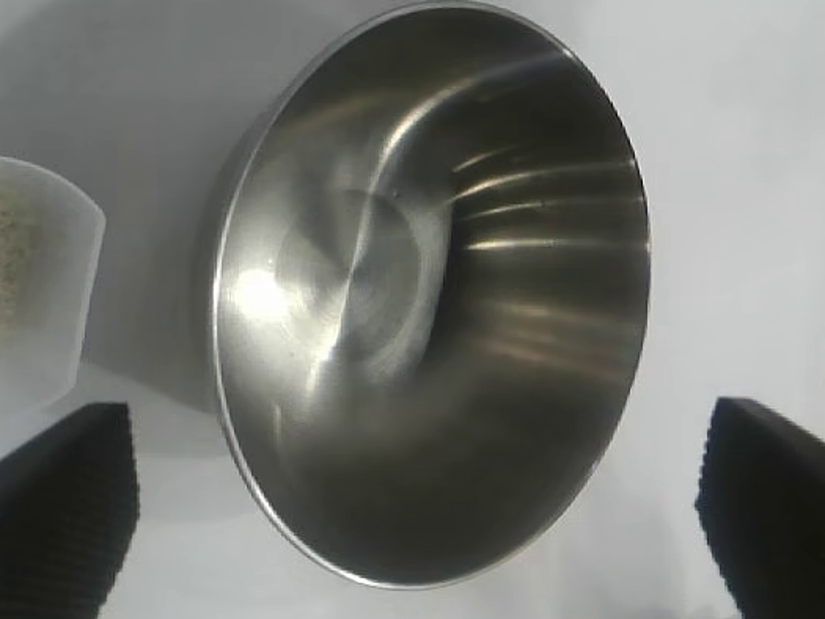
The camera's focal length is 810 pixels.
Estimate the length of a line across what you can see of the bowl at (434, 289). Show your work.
Actual size: about 19.1 cm
Opposite edges: (430, 3), (430, 585)
Size in the image = 585 - 3 = 582 px
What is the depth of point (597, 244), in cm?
34.5
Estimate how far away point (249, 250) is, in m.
0.345
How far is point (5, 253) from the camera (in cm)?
28.5
